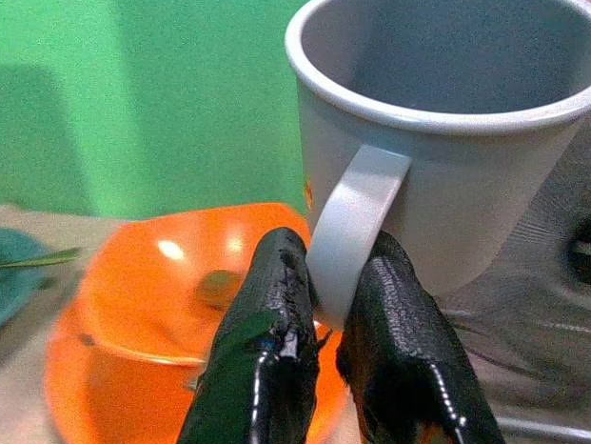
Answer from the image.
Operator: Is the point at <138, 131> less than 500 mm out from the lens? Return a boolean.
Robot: true
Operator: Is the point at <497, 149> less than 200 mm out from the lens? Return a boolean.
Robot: true
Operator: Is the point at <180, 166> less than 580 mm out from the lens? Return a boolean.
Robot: true
